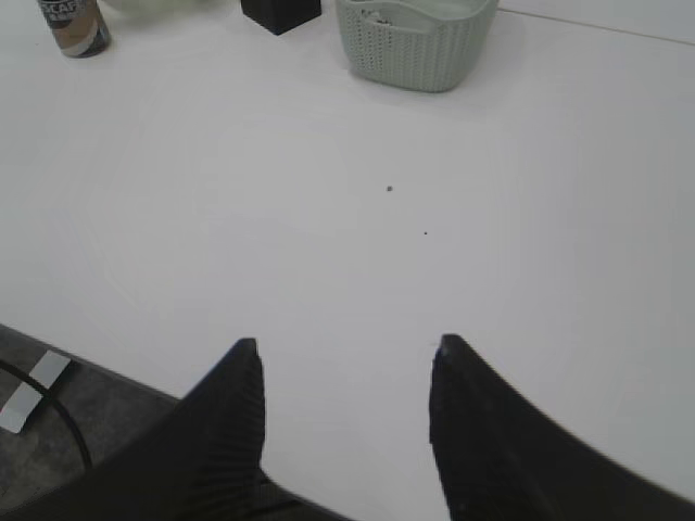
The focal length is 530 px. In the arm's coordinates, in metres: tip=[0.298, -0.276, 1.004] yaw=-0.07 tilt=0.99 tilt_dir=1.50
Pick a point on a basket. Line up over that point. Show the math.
Basket: at (408, 43)
Spot straight below the gripper: (341, 491)
Error right in the image ~ 0.067 m
Error up in the image ~ 0.382 m
Image right, in the arm's axes = (cos(yaw), sin(yaw)) = (cos(-0.07), sin(-0.07)) = (0.998, -0.070)
Image up, in the arm's axes = (-sin(yaw), cos(yaw)) = (0.070, 0.998)
Move = error right * image right + error up * image up = 0.067 * (0.998, -0.070) + 0.382 * (0.070, 0.998) = (0.094, 0.377) m
Goal = tip + move = (0.298, -0.276) + (0.094, 0.377) = (0.392, 0.101) m
Distance to move = sqrt(0.094**2 + 0.377**2) = 0.389 m
Already lined up (within 0.02 m)? 0.389 >= 0.02, so no
